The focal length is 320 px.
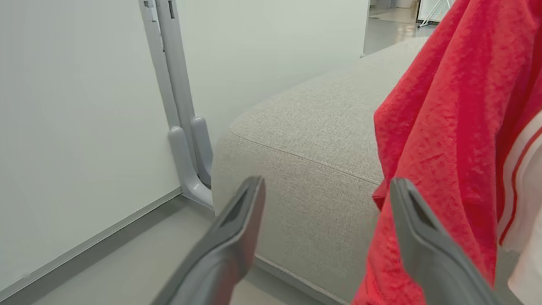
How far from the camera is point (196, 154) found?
0.838 meters

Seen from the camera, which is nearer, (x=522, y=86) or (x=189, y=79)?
(x=522, y=86)

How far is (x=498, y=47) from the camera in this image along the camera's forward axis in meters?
0.169

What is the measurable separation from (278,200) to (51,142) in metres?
0.415

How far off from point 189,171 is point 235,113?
0.215 meters

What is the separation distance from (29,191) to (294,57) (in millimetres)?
779

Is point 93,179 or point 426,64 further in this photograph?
point 93,179

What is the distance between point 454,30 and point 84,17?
0.596m

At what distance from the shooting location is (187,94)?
77.9cm

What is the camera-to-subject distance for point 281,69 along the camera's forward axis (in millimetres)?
1017

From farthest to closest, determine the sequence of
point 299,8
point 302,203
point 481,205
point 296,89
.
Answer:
point 299,8
point 296,89
point 302,203
point 481,205

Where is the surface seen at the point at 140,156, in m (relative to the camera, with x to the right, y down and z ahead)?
(-0.281, 0.010, 0.729)

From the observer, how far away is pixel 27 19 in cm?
51.8

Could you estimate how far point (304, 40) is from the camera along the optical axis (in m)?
1.061

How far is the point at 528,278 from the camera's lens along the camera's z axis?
162mm

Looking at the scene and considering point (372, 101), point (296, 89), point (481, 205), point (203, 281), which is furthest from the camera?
point (296, 89)

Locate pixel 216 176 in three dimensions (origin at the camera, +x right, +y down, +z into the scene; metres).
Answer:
(-0.094, 0.043, 0.570)

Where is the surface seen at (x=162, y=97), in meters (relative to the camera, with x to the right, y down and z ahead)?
(-0.233, -0.121, 0.731)

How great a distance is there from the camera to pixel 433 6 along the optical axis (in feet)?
11.379

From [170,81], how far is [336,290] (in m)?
0.562

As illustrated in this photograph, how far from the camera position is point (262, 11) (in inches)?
34.91

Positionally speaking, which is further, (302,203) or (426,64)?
(302,203)

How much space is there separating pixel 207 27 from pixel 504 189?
2.387 ft
